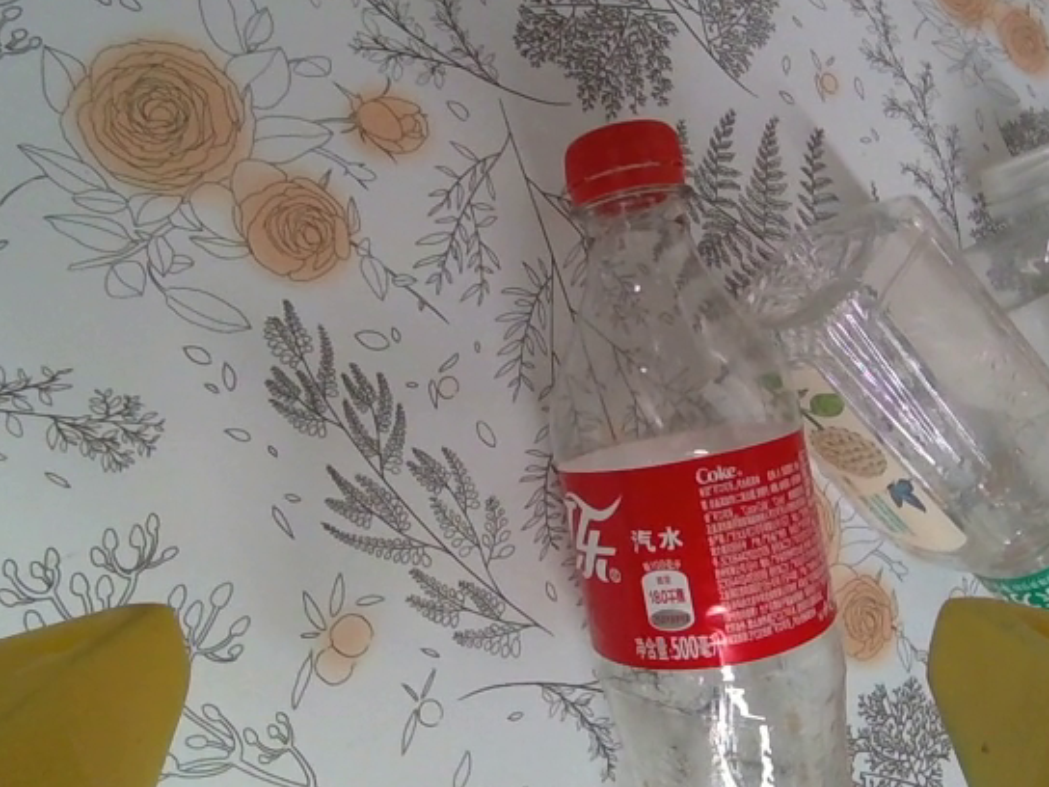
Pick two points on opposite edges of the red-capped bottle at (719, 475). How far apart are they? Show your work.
Actual size ≈ 5.7 cm
Opposite edges: (568, 504), (806, 459)
Apparent size = √((806 - 568)² + (504 - 459)²) = 242 px
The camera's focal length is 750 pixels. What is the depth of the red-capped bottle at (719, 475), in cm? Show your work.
Distance from the camera = focal length × actual size / apparent size = 750 × 5.7 / 242 = 17.7 cm
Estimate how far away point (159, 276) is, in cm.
18.0
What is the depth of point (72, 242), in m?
0.174
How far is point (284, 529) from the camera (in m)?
0.185
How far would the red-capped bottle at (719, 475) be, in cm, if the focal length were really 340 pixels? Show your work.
Distance from the camera = focal length × actual size / apparent size = 340 × 5.7 / 242 = 8.0 cm
